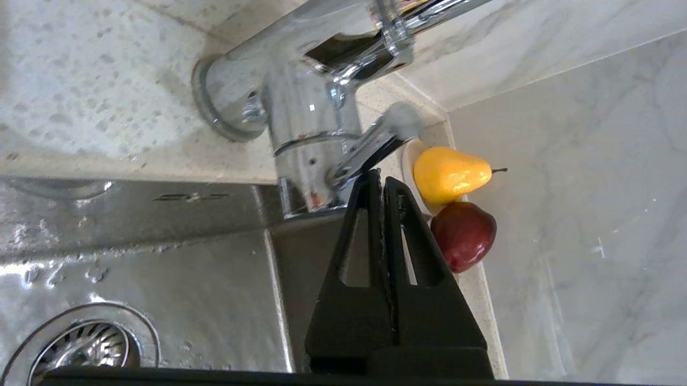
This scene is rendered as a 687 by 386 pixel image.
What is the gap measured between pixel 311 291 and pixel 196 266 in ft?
0.497

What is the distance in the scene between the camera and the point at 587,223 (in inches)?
16.97

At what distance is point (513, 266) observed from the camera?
46.7cm

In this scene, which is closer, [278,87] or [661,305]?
[278,87]

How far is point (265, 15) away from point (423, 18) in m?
0.092

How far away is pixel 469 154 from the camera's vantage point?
0.505 m

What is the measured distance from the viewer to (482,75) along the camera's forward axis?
1.350 feet

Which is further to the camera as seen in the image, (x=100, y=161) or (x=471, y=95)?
(x=471, y=95)

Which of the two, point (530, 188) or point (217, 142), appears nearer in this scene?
point (217, 142)

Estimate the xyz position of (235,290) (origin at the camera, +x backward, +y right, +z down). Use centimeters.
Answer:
(-43.5, -13.6, 11.5)

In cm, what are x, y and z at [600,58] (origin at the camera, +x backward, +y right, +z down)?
(-43.3, 32.3, -17.8)

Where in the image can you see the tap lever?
[376, 140]

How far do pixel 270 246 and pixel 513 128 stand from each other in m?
0.381

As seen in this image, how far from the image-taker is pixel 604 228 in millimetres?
423

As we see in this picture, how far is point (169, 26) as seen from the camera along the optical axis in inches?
7.34

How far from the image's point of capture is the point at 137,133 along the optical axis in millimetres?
158

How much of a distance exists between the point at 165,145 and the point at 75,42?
53 mm

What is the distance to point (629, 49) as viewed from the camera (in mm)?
424
